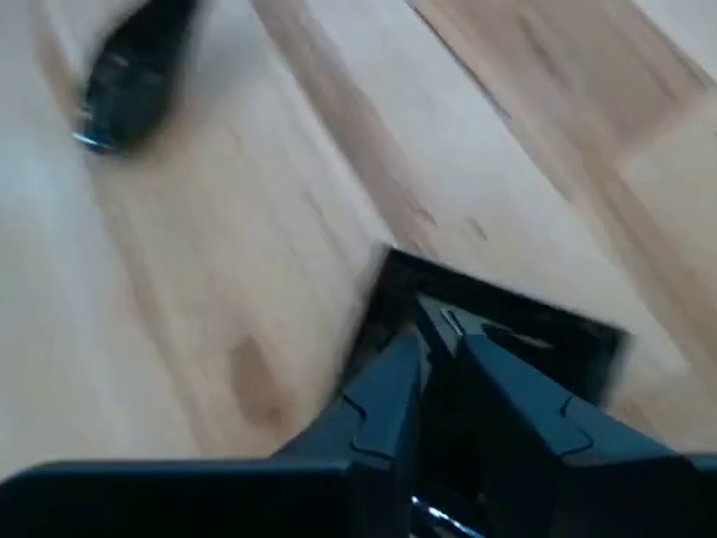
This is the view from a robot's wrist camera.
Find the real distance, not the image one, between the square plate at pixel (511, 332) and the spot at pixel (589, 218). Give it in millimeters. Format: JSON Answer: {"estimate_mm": 35}
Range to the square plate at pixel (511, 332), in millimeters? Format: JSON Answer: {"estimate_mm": 111}
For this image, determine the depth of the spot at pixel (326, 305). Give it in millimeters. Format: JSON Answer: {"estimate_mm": 150}
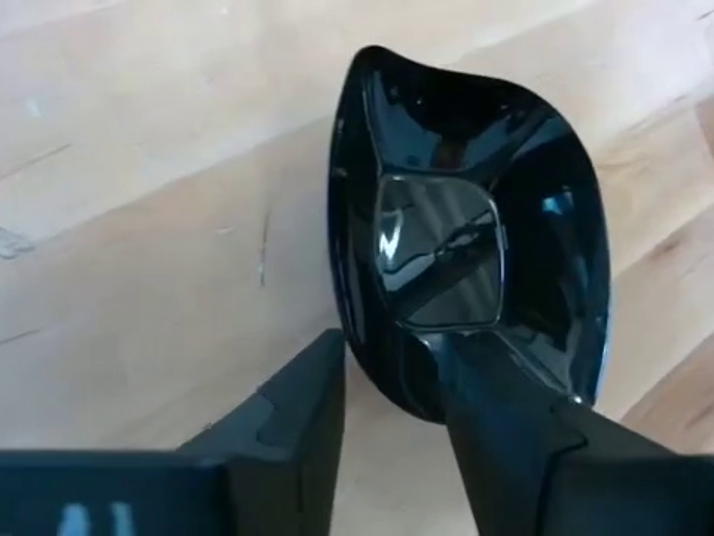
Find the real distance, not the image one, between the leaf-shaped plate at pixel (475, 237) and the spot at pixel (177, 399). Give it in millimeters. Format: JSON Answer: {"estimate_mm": 79}
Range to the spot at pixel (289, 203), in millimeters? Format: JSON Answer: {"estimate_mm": 127}
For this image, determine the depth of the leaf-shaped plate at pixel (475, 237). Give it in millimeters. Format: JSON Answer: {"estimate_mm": 108}
